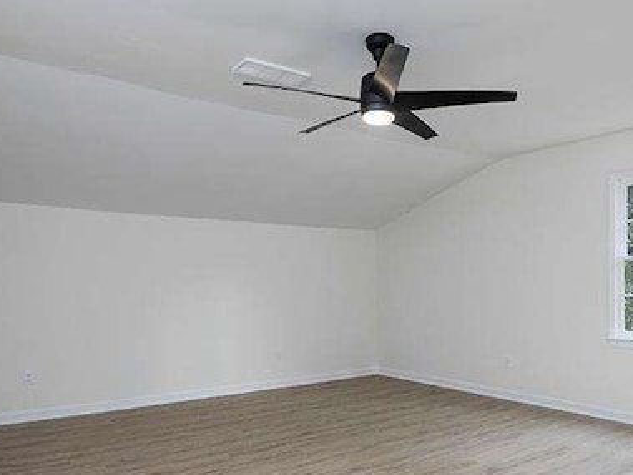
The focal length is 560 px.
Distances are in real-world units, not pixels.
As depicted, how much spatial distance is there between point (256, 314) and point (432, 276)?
235cm

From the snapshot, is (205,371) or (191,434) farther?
(205,371)

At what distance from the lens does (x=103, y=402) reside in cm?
599

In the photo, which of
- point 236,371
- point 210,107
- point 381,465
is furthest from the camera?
point 236,371

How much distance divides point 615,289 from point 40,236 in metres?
5.71

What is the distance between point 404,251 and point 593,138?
3051mm

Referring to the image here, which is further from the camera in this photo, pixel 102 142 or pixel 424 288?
pixel 424 288

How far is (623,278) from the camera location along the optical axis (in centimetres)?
510

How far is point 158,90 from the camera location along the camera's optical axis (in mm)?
4466

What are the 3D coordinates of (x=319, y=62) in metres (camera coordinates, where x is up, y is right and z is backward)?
(1.13, 0.04, -3.77)

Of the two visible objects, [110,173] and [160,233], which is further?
[160,233]

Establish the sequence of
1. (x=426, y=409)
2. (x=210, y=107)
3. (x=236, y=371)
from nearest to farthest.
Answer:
1. (x=210, y=107)
2. (x=426, y=409)
3. (x=236, y=371)

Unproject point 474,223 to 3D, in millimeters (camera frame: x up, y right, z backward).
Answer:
(166, 1939, -6666)

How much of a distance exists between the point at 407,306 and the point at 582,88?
4165 mm

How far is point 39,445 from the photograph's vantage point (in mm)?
4733

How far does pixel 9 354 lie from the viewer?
18.4 feet

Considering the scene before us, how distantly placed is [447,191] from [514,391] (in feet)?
8.60

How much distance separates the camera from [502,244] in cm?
627

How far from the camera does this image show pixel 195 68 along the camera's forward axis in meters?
3.98

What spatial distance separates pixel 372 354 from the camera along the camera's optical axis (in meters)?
8.08

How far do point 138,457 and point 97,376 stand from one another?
1.92 metres

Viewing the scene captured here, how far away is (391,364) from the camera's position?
7.86 metres

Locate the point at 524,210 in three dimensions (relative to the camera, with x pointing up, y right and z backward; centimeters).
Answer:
(30, 232, -603)
